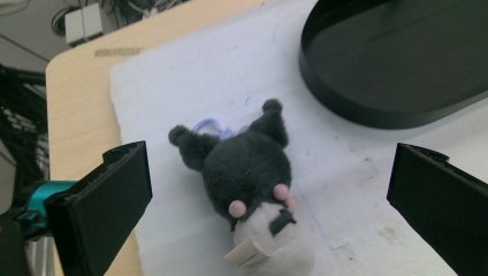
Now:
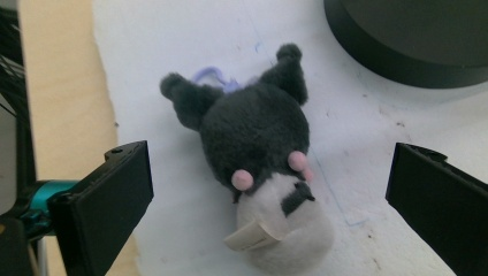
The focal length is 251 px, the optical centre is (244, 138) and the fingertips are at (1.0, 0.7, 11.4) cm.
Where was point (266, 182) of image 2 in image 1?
[256, 210]
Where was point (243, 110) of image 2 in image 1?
[236, 153]
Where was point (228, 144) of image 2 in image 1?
[225, 180]
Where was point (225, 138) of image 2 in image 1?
[222, 176]
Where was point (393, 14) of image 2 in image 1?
[351, 74]
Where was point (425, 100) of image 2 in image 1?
[386, 139]
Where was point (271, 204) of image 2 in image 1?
[261, 227]
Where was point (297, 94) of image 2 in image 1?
[280, 139]
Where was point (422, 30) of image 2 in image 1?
[376, 85]
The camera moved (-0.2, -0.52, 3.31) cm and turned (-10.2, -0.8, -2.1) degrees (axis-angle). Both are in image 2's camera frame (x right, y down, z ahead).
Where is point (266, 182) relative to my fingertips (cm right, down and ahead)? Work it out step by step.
Same point in image 1: (256, 210)
Lens distortion: small
Corrected for the turn = (256, 210) rotated by (10.2, 0.8, 2.1) degrees = (257, 164)
Disparity in y = 164 - 182 = -18 px
Pixels from centre = 164 - 138 = 26 px
Depth = (focal length · move down - pixels from centre · move ahead) / disparity = (251 · (-0.52) - 26 · 3.31) / (-18) = (-130.52 - 86.06) / (-18) = -216.58 / (-18) = 12.0 cm
Right of the camera = (x - centre x) · depth / focal length = (266 - 244) · 12.0 / 251 = 1.1 cm
Down from the camera = (y - centre y) · depth / focal length = (182 - 138) · 12.0 / 251 = 2.1 cm
From the fingertips = (right, down, depth) - fingertips = (1.1, 2.1, 12.0) - (1.0, 0.7, 11.4) = (0.1, 1.4, 0.6) cm
Between the fingers? maybe
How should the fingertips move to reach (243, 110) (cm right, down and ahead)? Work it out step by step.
Same point in image 1: (236, 153)
Lens distortion: small
Corrected for the turn = (236, 153) rotated by (10.2, 0.8, 2.1) degrees = (240, 108)
Disparity in x = 240 - 243 = -3 px, too small to triangulate
Depth by eye ≈ 12.9 cm
Right of the camera = (x - centre x) · depth / focal length = (243 - 244) · 12.9 / 251 = -0.1 cm
Down from the camera = (y - centre y) · depth / focal length = (110 - 138) · 12.9 / 251 = -1.4 cm
From the fingertips = (right, down, depth) - fingertips = (-0.1, -1.4, 12.9) - (1.0, 0.7, 11.4) = (-1.1, -2.1, 1.5) cm
Between the fingers? no
